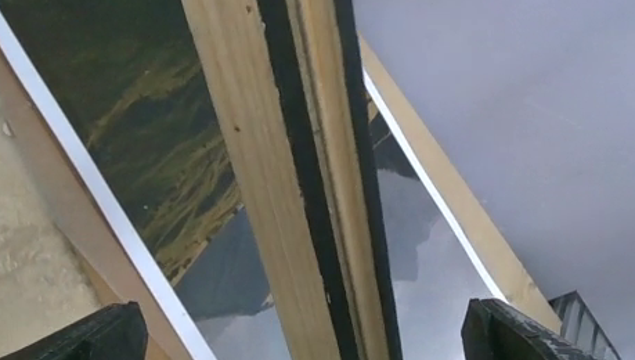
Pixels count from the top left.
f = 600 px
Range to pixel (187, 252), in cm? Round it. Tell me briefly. Somewhere near 34 cm.
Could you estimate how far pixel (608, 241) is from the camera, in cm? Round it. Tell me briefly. Around 59 cm.
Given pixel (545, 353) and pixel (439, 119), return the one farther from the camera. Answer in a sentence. The farther one is pixel (439, 119).
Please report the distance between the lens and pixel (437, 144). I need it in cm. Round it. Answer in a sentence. The depth is 60 cm.
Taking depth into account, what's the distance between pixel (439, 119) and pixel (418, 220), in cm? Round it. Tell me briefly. 16 cm
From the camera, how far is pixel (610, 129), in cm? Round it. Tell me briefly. Depth: 54 cm.
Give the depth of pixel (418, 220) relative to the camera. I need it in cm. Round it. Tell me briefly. About 50 cm from the camera.
